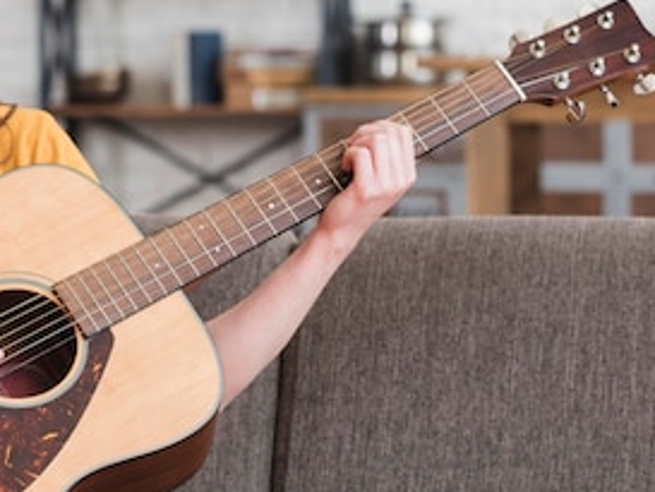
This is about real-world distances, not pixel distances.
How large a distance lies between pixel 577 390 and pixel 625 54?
36cm

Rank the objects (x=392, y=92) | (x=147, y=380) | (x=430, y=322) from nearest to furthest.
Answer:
(x=147, y=380) < (x=430, y=322) < (x=392, y=92)

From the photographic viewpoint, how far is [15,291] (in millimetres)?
1905

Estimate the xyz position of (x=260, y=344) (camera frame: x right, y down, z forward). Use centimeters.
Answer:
(-6, 9, 200)

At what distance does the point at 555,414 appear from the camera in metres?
2.17

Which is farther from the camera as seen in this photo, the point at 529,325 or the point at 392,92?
the point at 392,92

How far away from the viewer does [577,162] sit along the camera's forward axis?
6.00 meters

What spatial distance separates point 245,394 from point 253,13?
4597 millimetres

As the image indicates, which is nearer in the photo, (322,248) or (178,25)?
(322,248)

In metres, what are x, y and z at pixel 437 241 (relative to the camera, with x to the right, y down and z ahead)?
(0.12, -0.01, 2.26)

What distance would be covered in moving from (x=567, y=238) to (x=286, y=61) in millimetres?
4344

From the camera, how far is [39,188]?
77.4 inches

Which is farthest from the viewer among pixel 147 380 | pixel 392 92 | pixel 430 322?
pixel 392 92

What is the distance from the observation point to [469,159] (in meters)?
5.62

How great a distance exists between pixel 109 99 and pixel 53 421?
4877mm

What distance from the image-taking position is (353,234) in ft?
6.49

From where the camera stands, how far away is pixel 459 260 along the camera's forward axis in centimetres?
224

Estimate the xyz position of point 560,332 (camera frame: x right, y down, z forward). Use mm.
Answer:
(241, 90, 2192)

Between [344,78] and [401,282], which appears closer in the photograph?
[401,282]

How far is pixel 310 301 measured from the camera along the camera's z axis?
2011 mm

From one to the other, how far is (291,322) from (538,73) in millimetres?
334

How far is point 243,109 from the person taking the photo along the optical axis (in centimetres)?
644

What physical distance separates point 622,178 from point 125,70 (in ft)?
5.48
